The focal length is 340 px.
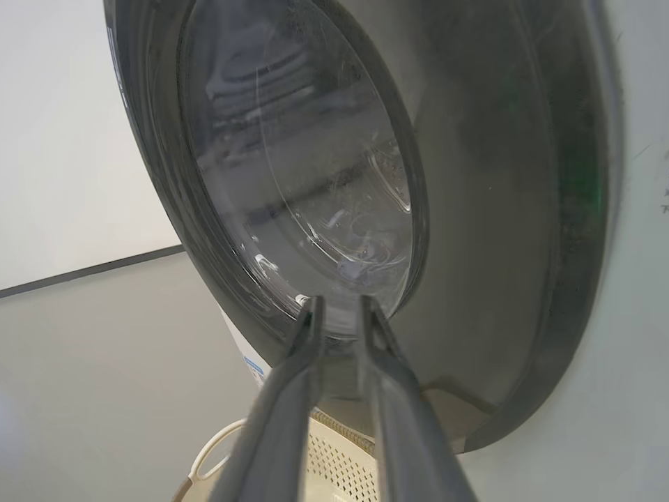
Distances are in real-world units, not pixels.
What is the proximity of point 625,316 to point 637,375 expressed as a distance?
2.7 centimetres

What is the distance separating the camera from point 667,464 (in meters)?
0.14

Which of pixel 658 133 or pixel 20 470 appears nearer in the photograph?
pixel 658 133

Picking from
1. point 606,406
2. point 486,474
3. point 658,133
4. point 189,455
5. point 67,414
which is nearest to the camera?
point 658,133

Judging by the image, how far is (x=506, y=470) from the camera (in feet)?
0.68

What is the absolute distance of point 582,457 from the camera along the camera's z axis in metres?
0.17

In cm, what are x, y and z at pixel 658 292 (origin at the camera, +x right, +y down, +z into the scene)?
(11.2, 1.4, 11.5)

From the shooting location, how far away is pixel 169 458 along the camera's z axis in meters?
0.54

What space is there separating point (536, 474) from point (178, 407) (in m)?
0.64

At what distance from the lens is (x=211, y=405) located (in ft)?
2.08

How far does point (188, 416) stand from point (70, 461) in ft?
0.69

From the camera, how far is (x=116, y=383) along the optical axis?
74.7cm

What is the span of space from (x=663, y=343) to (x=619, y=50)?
0.335 feet

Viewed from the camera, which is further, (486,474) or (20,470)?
(20,470)

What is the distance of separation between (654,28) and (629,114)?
0.02 metres

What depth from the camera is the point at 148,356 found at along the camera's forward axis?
813 mm

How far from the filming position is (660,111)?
0.10 metres

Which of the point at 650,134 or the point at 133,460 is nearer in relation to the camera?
the point at 650,134

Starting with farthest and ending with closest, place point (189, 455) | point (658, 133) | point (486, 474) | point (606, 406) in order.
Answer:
point (189, 455) → point (486, 474) → point (606, 406) → point (658, 133)

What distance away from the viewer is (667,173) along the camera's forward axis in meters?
0.10

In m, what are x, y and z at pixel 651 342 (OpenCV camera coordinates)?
(0.118, 0.034, 0.123)

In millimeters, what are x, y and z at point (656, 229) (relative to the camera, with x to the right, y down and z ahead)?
(105, -7, 108)
